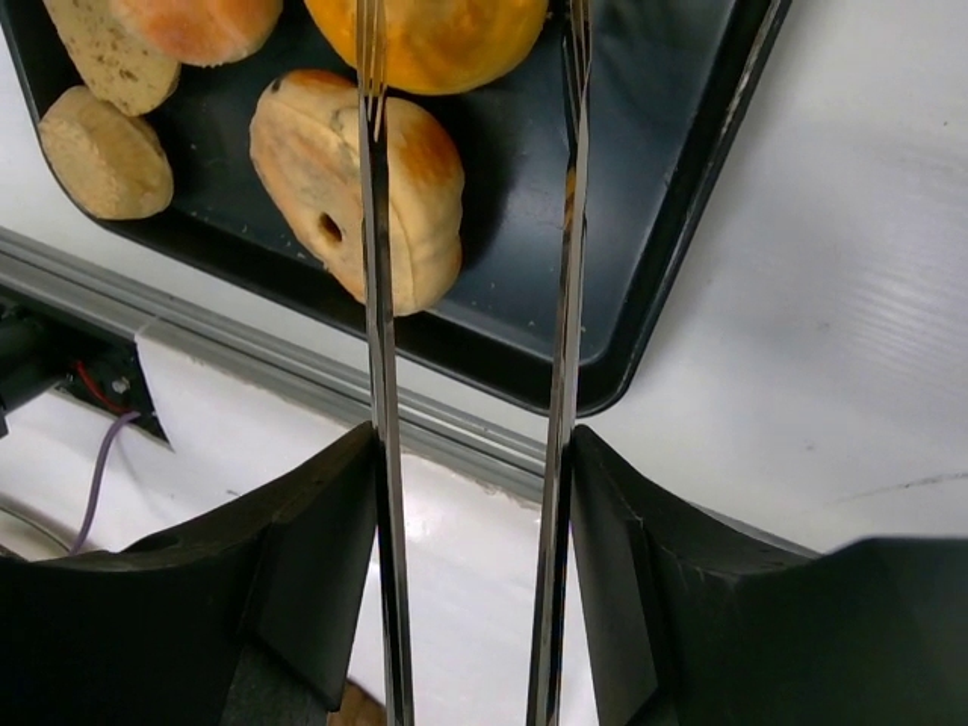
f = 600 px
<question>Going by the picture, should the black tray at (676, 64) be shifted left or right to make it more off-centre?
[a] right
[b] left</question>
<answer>a</answer>
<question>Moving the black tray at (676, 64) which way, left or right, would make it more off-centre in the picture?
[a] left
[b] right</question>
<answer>b</answer>
